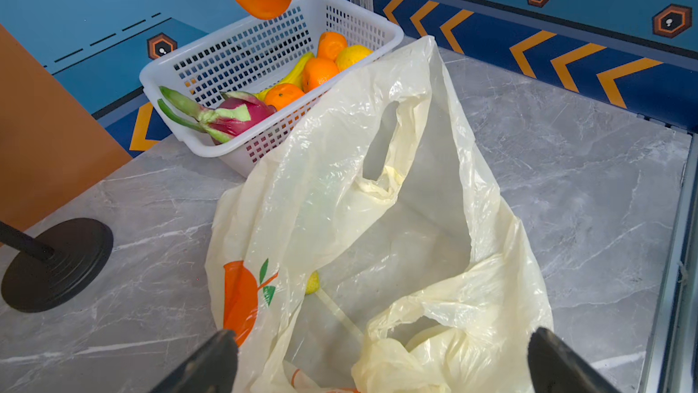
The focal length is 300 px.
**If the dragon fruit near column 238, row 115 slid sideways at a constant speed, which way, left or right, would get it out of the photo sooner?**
left

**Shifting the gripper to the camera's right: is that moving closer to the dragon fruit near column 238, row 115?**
no

